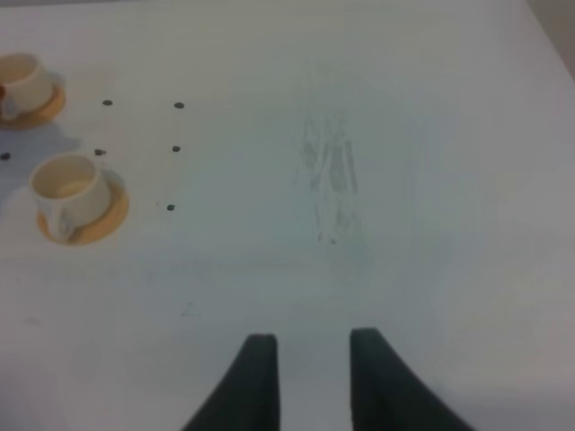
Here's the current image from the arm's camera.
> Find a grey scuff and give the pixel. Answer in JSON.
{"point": [328, 179]}
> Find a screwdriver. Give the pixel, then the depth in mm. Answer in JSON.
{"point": null, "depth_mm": null}
